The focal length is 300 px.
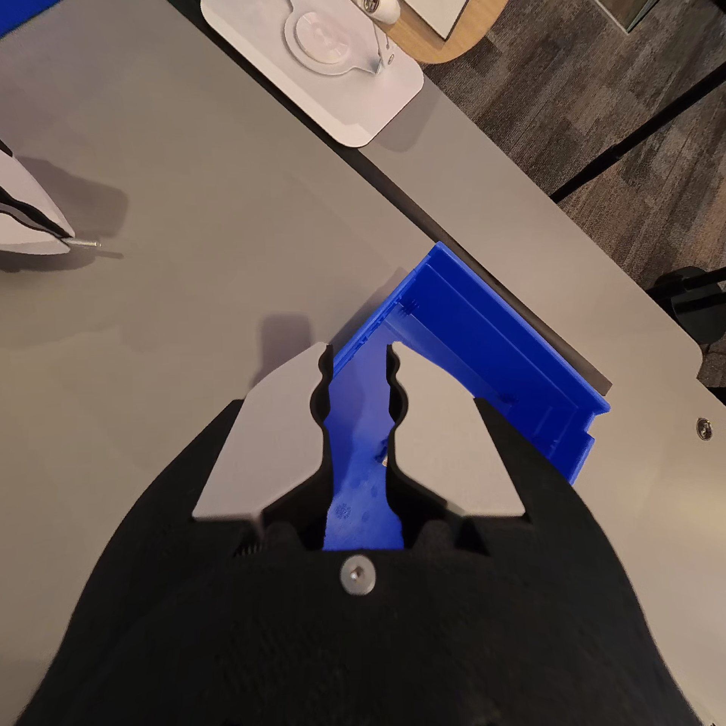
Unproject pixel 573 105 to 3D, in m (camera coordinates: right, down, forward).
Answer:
(1.041, -1.275, 1.507)

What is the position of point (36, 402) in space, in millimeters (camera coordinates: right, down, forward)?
(-269, 33, 251)

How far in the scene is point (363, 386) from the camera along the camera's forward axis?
0.320m

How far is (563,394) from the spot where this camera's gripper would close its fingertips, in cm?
24.3

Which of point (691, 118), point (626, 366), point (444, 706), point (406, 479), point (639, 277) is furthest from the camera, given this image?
point (691, 118)

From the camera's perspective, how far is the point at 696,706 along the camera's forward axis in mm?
409

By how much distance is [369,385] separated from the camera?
32.2 centimetres

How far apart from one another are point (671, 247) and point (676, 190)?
1.131 ft

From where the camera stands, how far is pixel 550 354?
264mm

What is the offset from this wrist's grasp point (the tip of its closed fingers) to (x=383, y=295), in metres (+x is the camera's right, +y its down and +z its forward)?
(0.024, -0.069, 0.195)

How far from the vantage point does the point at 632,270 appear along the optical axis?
57.10 inches

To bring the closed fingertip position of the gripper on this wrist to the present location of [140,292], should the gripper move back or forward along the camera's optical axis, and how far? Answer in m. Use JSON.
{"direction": "forward", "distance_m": 0.135}

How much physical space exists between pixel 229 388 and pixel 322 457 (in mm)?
243

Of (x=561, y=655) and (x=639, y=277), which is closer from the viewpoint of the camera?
(x=561, y=655)

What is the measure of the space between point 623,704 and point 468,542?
0.028 meters

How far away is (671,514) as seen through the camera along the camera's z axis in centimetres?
43.5

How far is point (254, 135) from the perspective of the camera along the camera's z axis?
12.83 inches

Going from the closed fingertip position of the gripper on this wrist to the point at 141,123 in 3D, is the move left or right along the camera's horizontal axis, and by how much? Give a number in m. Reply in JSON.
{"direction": "left", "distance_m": 0.216}

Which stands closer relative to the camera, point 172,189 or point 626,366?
point 172,189

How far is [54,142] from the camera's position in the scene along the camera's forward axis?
0.278m

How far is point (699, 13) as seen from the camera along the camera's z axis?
1911 mm

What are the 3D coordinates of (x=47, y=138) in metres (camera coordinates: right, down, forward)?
(-0.287, -0.204, 0.277)

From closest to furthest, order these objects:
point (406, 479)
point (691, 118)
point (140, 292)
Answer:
point (406, 479) → point (140, 292) → point (691, 118)

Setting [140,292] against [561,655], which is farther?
[140,292]

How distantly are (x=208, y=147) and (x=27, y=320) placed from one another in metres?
0.230

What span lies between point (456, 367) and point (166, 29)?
1.546ft

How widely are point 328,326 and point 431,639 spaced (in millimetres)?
292
